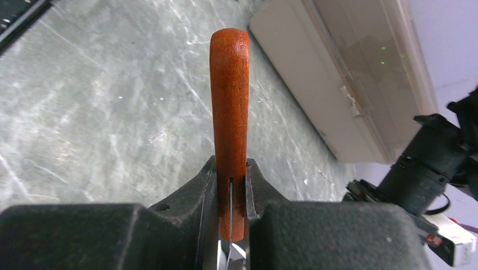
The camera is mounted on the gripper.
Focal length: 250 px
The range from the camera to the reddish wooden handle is 95 mm.
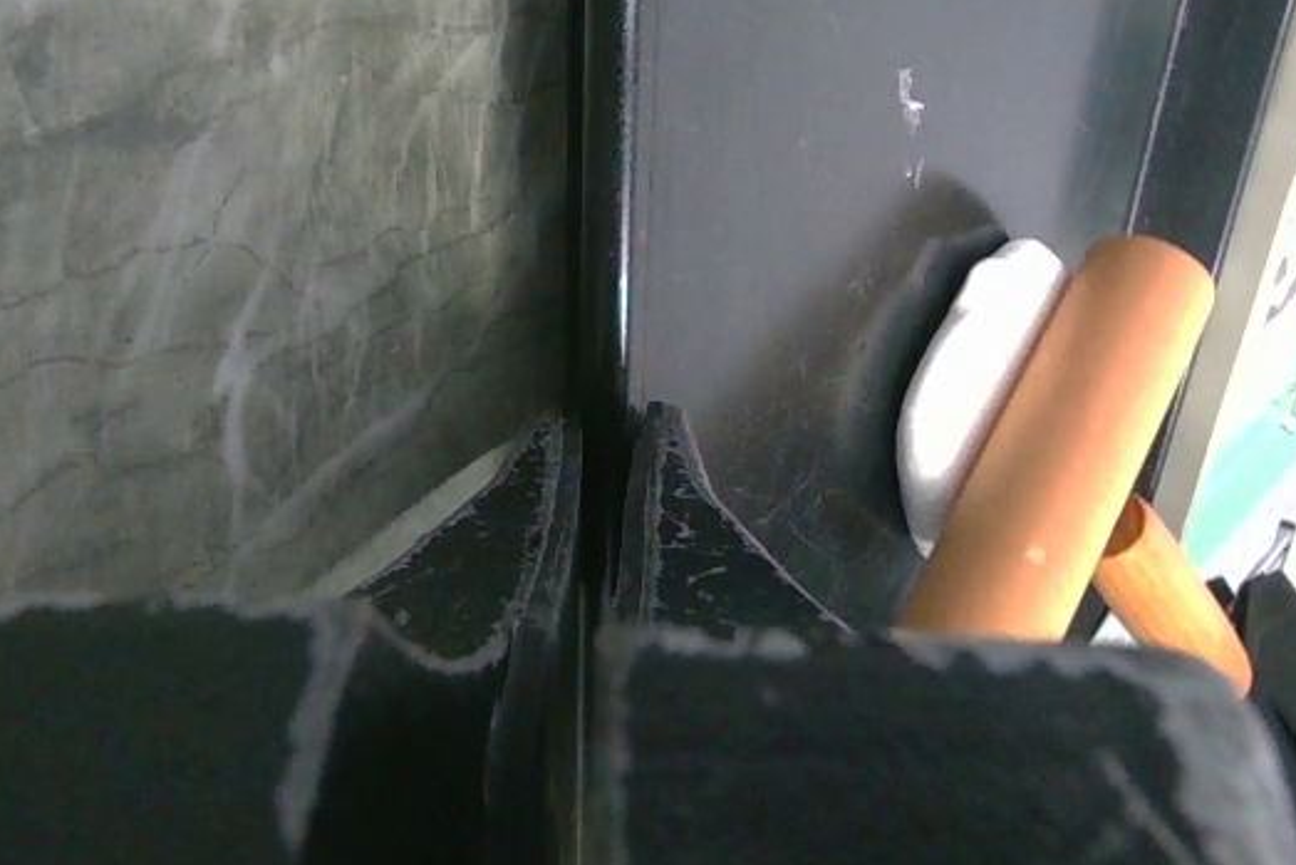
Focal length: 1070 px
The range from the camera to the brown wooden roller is 225 mm.
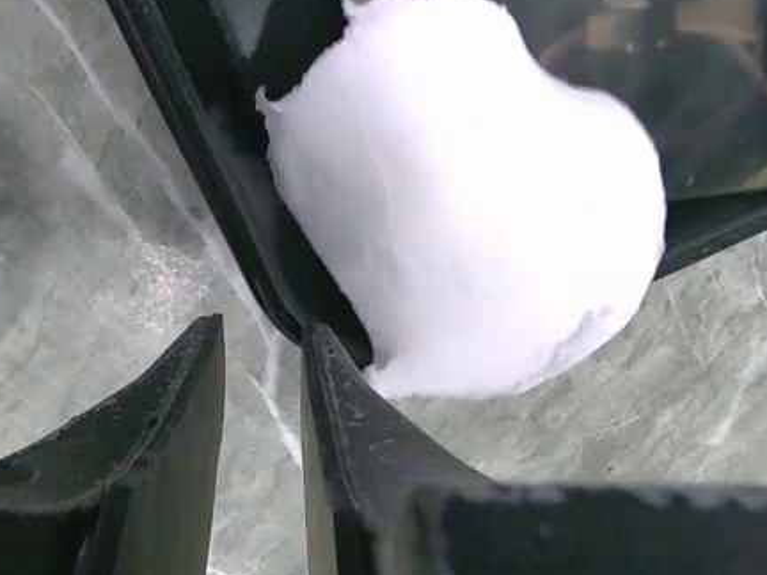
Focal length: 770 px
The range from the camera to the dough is 132 mm.
